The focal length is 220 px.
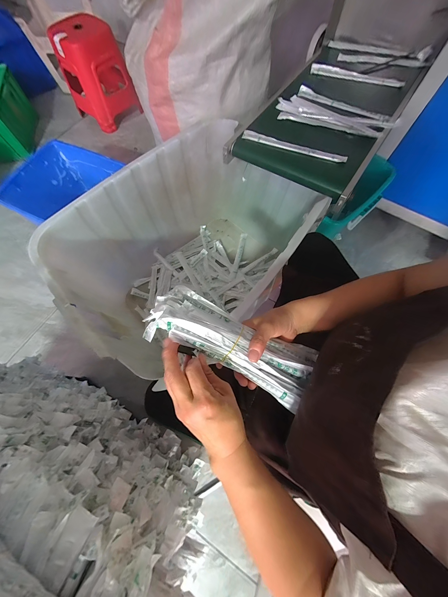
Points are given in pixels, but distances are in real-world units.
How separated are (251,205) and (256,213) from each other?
1.42 inches

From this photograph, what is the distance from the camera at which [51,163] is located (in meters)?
0.94

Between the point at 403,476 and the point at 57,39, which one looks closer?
the point at 403,476

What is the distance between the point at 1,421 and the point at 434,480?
1.548ft

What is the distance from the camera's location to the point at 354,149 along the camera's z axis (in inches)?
22.79

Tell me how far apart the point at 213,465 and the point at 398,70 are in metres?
1.13

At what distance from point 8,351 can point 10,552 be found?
88.6cm

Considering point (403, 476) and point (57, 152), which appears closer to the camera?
point (403, 476)

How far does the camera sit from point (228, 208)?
3.296 feet

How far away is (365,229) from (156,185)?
922 millimetres

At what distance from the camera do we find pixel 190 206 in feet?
3.02

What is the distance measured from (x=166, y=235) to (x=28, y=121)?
43.46 inches

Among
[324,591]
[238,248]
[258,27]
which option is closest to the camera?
[324,591]

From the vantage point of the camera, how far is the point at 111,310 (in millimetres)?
718

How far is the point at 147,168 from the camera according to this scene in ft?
2.14

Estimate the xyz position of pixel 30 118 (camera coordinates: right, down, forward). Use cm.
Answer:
(-105.5, -98.3, 122.3)

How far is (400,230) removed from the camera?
3.327 feet

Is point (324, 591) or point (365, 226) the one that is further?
point (365, 226)

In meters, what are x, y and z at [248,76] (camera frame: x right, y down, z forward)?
(0.076, -0.691, 0.697)

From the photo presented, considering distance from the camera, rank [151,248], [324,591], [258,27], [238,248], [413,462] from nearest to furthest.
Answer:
[413,462] < [324,591] < [258,27] < [151,248] < [238,248]

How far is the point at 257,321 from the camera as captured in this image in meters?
0.33

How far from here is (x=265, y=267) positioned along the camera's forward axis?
95.4 centimetres

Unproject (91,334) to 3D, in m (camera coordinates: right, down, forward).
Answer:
(-0.278, 0.075, 0.469)
